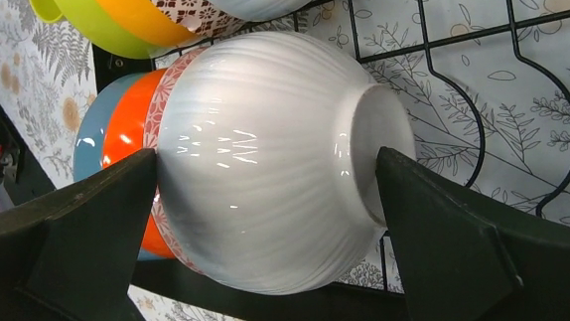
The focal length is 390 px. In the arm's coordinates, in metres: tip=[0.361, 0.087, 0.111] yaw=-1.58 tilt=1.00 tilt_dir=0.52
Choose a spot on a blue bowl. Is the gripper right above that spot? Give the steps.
Blue bowl: at (87, 151)
Spot straight below the gripper: (266, 157)
Gap right in the image ≈ -0.100 m
Gap up in the image ≈ -0.006 m
Image right, in the arm's axes = (cos(yaw), sin(yaw)) = (cos(-1.58), sin(-1.58)) = (-0.009, -1.000)
Image up, in the arm's axes = (-sin(yaw), cos(yaw)) = (1.000, -0.009)
Move = gap right × image right + gap up × image up = -0.100 × (-0.009, -1.000) + (-0.006) × (1.000, -0.009) = (-0.005, 0.100) m
Target = tip + move = (0.361, 0.087) + (-0.005, 0.100) = (0.356, 0.187) m
Distance to move = √((-0.005)² + 0.100²) = 0.100 m
Lined up (within 0.02 m)? 0.100 ≥ 0.02, so no
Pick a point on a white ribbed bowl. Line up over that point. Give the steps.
White ribbed bowl: at (275, 126)
Spot straight below the gripper: (266, 157)
Gap right in the image ≈ 0.015 m
Gap up in the image ≈ 0.014 m
Image right, in the arm's axes = (cos(yaw), sin(yaw)) = (cos(-1.58), sin(-1.58)) = (-0.009, -1.000)
Image up, in the arm's axes = (-sin(yaw), cos(yaw)) = (1.000, -0.009)
Move = gap right × image right + gap up × image up = 0.015 × (-0.009, -1.000) + 0.014 × (1.000, -0.009) = (0.014, -0.015) m
Target = tip + move = (0.361, 0.087) + (0.014, -0.015) = (0.375, 0.072) m
Distance to move = √(0.014² + (-0.015)²) = 0.021 m
Lined up before the move (within 0.02 m)? 0.021 ≥ 0.02, so no
